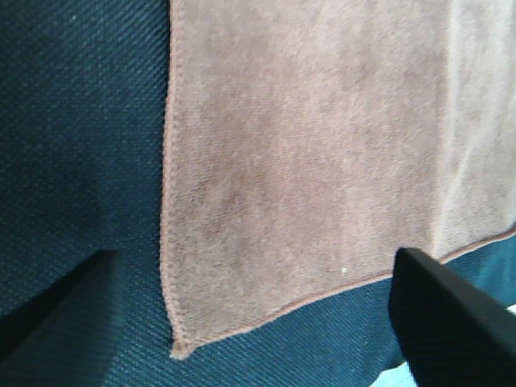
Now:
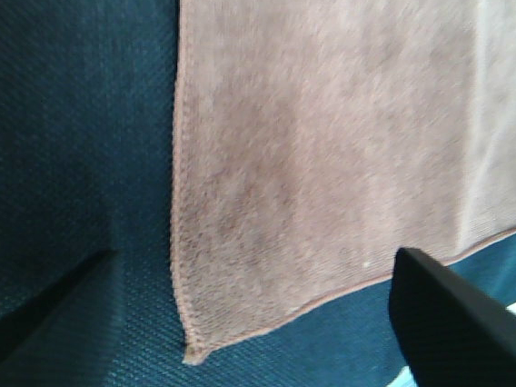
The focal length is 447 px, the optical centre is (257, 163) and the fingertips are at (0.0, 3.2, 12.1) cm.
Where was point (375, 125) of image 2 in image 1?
[352, 139]
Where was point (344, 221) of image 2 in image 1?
[323, 228]
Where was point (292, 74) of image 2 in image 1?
[273, 92]
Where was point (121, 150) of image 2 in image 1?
[116, 159]
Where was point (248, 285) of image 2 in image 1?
[231, 286]
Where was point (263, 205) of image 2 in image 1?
[246, 211]
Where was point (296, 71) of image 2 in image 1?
[277, 89]
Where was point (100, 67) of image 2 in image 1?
[99, 84]
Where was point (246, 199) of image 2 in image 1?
[231, 206]
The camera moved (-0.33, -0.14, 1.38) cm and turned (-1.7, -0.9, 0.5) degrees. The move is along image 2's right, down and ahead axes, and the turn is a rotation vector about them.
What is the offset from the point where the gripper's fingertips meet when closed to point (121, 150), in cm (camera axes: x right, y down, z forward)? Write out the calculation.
Same point in image 1: (116, 159)
Lens distortion: small
With the camera's turn undone = (116, 159) rotated by (1.7, 0.9, -0.5) degrees = (124, 147)
Parallax in x = 124 − 121 = 3 px, too small to triangulate
Estimated depth ≈ 12.6 cm
Right of the camera = (x − centre x) × depth ÷ focal length = (121 − 257) × 12.6 ÷ 447 = -3.8 cm
Down from the camera = (y − centre y) × depth ÷ focal length = (150 − 163) × 12.6 ÷ 447 = -0.4 cm
Offset = (right, down, depth) − fingertips = (-3.8, -0.4, 12.6) − (0.0, 3.2, 12.1) = (-3.8, -3.6, 0.5) cm
Between the fingers? no
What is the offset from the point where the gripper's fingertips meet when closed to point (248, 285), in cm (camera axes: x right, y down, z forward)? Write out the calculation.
Same point in image 1: (231, 286)
Lens distortion: small
With the camera's turn undone = (231, 286) rotated by (1.7, 0.9, -0.5) degrees = (239, 272)
Parallax in y = 272 − 285 = -13 px
Pixels from centre = 272 − 163 = 109 px
Depth = (focal length × move down − pixels from centre × move ahead) ÷ parallax = (447 × (-0.14) − 109 × 1.38) ÷ (-13) = (-62.58 − 150.42) ÷ (-13) = -213 ÷ (-13) = 16.4 cm
Right of the camera = (x − centre x) × depth ÷ focal length = (248 − 257) × 16.4 ÷ 447 = -0.3 cm
Down from the camera = (y − centre y) × depth ÷ focal length = (285 − 163) × 16.4 ÷ 447 = 4.5 cm
Offset = (right, down, depth) − fingertips = (-0.3, 4.5, 16.4) − (0.0, 3.2, 12.1) = (-0.3, 1.3, 4.3) cm
Between the fingers? no
